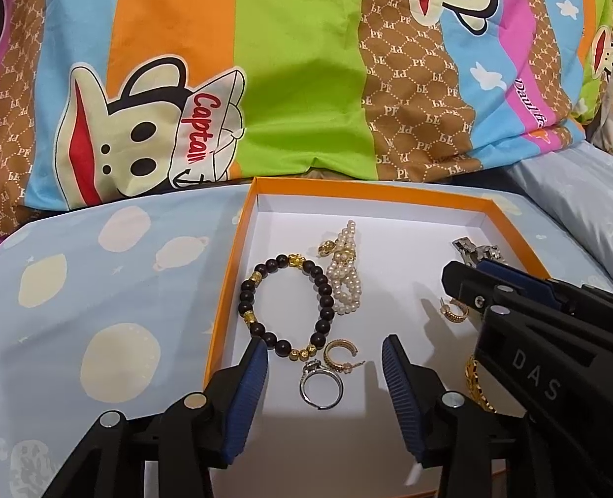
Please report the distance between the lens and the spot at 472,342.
0.156 meters
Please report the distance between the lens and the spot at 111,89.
0.219 meters
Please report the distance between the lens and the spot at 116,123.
0.232 meters
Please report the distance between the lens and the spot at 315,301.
0.174 meters
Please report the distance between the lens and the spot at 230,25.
0.249 meters
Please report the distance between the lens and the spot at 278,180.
0.226 meters
